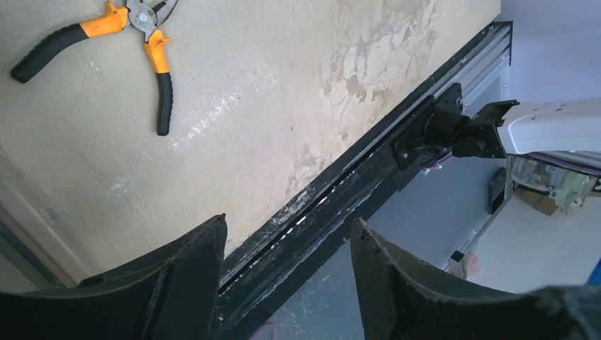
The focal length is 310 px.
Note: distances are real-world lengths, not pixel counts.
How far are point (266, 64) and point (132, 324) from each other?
1.053 ft

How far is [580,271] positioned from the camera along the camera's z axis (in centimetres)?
213.0

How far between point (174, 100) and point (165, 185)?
0.296 feet

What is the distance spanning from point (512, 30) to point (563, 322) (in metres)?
0.794

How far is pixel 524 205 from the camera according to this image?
104.00 inches

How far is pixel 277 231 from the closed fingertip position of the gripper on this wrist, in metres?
0.303

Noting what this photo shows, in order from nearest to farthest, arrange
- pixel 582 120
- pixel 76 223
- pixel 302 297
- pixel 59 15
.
pixel 59 15 → pixel 76 223 → pixel 582 120 → pixel 302 297

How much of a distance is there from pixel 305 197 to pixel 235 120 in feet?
0.541

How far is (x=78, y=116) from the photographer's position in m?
0.258

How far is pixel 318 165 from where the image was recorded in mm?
447

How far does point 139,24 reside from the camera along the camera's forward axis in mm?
253

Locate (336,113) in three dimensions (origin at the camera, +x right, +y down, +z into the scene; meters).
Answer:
(0.045, -0.084, 0.433)

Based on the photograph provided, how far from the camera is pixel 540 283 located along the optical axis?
7.052 ft

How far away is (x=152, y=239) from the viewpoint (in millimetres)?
334

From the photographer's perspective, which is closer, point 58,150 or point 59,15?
point 59,15

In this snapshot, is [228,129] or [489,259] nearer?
[228,129]

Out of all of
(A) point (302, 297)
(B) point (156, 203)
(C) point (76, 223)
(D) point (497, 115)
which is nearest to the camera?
(C) point (76, 223)

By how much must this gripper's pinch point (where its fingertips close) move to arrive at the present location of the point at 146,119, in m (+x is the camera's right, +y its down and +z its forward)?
(-0.145, -0.075, 0.142)

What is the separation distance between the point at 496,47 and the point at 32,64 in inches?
29.35

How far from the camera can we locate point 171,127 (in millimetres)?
307

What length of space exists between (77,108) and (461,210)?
817 millimetres

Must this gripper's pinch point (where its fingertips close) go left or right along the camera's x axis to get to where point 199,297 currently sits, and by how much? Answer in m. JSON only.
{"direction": "left", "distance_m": 0.030}

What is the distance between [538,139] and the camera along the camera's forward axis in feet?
1.304

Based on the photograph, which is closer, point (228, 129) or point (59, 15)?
point (59, 15)

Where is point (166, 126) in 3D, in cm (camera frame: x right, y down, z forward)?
(-13.4, -4.4, 29.1)

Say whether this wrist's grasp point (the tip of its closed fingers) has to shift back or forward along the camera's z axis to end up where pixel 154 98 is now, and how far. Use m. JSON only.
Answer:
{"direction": "forward", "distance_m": 0.140}

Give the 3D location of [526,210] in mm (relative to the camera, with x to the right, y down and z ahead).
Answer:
(1913, 322, 2598)
